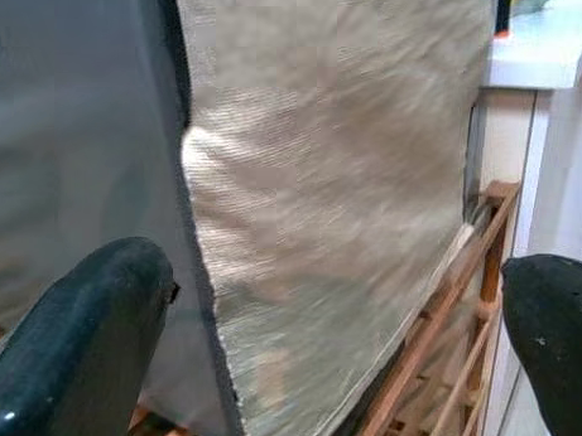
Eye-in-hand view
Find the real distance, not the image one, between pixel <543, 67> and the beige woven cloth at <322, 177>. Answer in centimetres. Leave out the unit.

42

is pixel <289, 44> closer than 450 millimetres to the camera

yes

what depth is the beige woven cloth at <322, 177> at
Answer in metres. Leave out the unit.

0.24

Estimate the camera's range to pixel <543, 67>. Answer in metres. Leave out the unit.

0.54

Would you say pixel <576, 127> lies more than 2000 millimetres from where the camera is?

no

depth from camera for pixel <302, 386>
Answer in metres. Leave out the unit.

0.28

